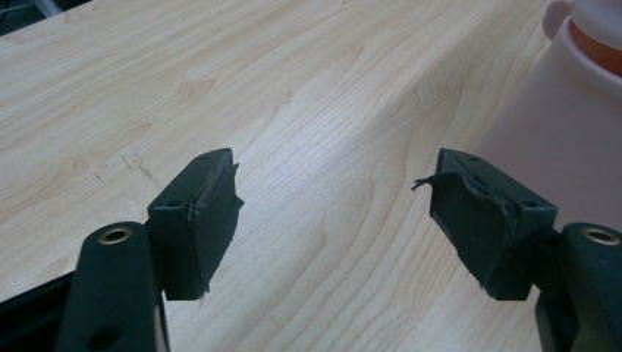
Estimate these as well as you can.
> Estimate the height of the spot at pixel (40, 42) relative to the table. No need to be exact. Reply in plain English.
Its height is 0 centimeters.
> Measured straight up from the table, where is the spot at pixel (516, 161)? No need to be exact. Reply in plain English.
It's 7 centimeters up.
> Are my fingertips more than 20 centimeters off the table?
nope
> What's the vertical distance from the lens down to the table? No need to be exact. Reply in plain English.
The camera is at 20 centimeters.
